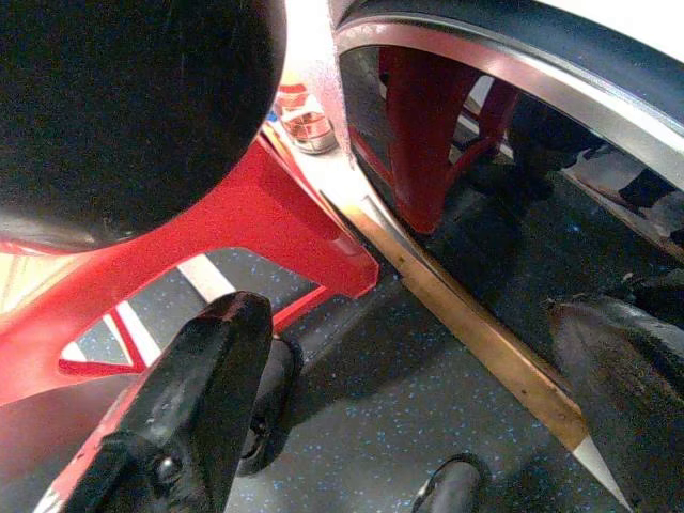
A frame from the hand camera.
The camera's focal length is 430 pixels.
The camera sees the red stool at 214,231 at a depth of 0.304 meters.
The camera sees pixel 37,362 at a depth of 0.313 meters.
The camera sees pixel 363,351 at a depth of 0.660 meters.
